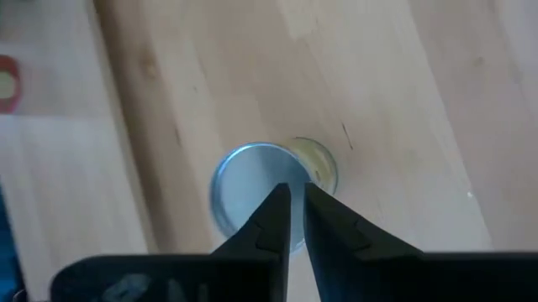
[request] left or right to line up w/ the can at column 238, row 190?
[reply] left
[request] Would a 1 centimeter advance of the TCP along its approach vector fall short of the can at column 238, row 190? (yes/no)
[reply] yes
